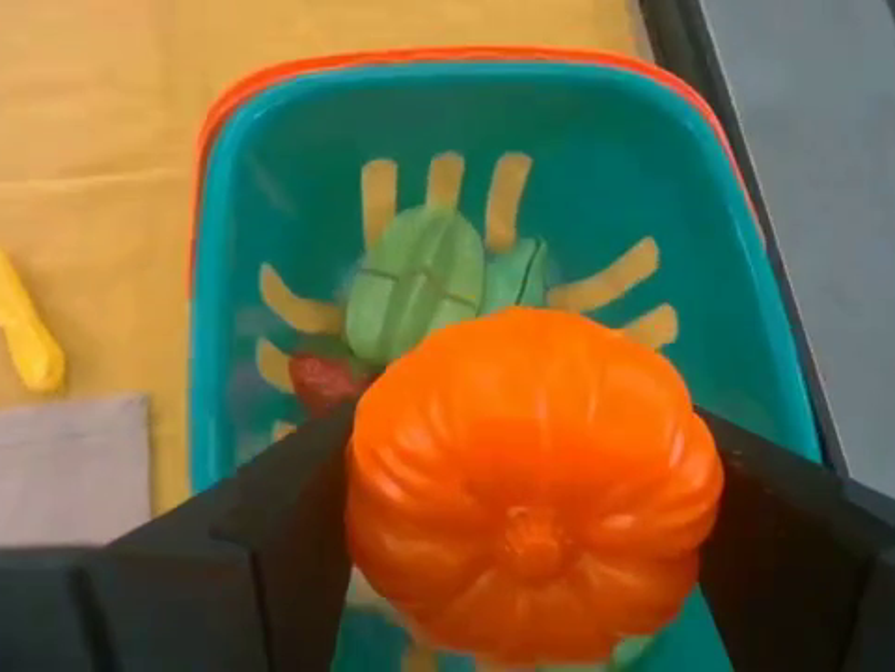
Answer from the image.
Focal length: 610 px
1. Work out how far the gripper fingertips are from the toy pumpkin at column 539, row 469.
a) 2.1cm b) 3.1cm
b
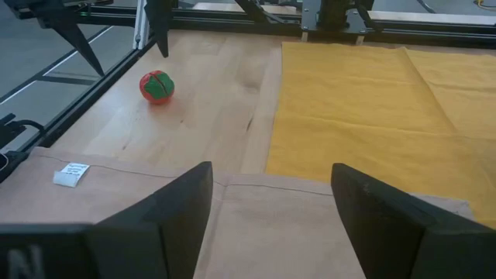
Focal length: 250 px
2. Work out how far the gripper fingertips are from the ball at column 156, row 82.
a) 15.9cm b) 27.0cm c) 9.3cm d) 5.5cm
b
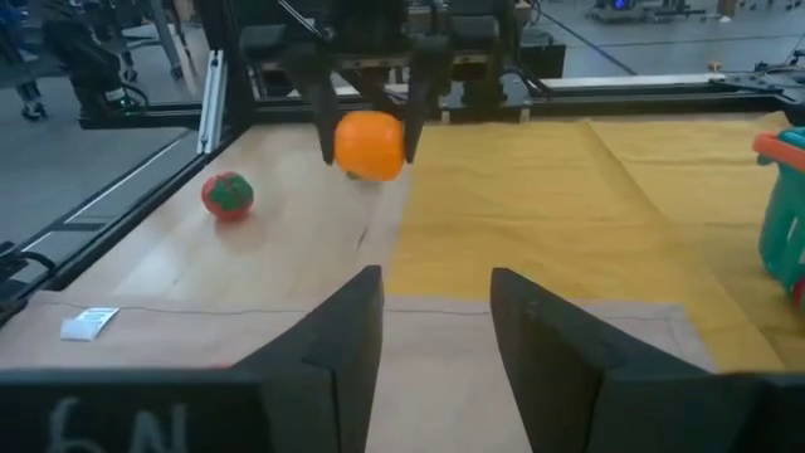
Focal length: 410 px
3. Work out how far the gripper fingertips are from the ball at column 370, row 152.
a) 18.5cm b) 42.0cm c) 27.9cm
a
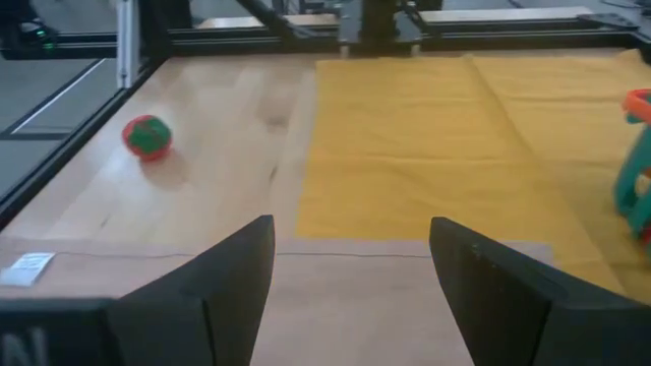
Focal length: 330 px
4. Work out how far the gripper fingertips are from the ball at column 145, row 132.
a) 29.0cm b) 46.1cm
a
